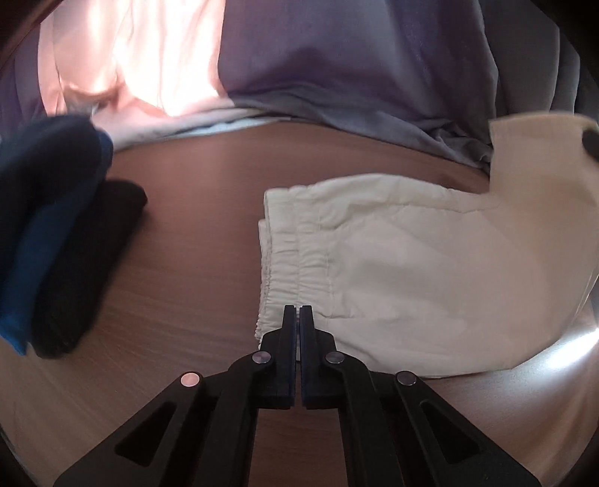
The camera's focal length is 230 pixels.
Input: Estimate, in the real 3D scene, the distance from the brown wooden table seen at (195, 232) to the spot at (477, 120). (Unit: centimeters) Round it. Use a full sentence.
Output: The straight-line distance between the brown wooden table seen at (195, 232) and the spot at (477, 120) is 46 centimeters.
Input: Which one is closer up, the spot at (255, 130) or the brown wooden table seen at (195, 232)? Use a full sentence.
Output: Of the spot at (255, 130) and the brown wooden table seen at (195, 232), the lower depth value goes to the brown wooden table seen at (195, 232).
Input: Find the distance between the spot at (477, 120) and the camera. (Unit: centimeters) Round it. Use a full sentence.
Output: The spot at (477, 120) has a depth from the camera of 26 centimeters.
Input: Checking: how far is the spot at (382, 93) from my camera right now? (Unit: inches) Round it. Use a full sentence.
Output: In camera coordinates, the spot at (382, 93) has a depth of 11 inches.
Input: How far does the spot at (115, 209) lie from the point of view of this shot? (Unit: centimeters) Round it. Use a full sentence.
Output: The spot at (115, 209) has a depth from the camera of 16 centimeters.
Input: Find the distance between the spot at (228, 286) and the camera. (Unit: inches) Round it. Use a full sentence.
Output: The spot at (228, 286) has a depth from the camera of 6 inches.
